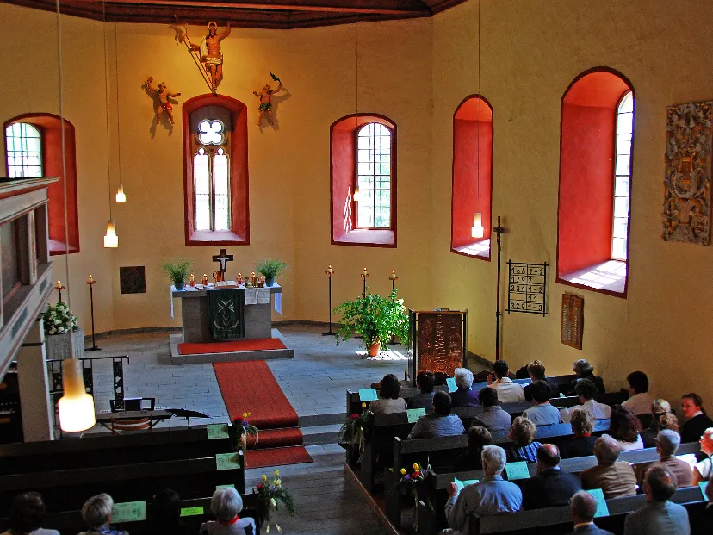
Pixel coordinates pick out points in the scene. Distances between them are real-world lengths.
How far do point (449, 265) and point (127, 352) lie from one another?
6.16 meters

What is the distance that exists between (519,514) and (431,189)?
416 inches

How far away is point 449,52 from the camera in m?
14.8

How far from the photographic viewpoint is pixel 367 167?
1676cm

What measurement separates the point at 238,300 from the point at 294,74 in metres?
4.90

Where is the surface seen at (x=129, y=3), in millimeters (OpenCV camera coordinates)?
(-4280, -4987, 15300)

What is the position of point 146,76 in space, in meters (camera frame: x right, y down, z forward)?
(-4.12, -3.76, 15.95)

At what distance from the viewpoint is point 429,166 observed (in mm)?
15780

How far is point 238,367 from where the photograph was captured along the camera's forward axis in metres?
13.7

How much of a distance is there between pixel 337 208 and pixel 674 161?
8.62m

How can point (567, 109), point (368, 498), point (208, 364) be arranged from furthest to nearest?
point (208, 364)
point (567, 109)
point (368, 498)

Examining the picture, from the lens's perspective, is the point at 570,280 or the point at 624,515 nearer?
the point at 624,515

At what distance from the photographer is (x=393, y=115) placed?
15843 millimetres

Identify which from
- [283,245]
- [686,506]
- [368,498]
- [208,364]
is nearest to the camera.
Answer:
[686,506]

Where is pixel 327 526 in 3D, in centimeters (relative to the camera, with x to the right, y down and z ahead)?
(-28, 255, 798)

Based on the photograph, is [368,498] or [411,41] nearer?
[368,498]

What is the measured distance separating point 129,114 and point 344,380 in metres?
7.12

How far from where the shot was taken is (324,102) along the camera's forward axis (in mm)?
16417

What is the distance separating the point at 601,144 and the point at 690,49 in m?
2.85

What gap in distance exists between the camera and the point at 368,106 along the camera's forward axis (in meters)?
16.0

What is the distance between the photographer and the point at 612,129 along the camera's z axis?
38.0 feet

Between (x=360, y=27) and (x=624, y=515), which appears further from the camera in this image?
(x=360, y=27)

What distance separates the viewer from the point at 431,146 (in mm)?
15678
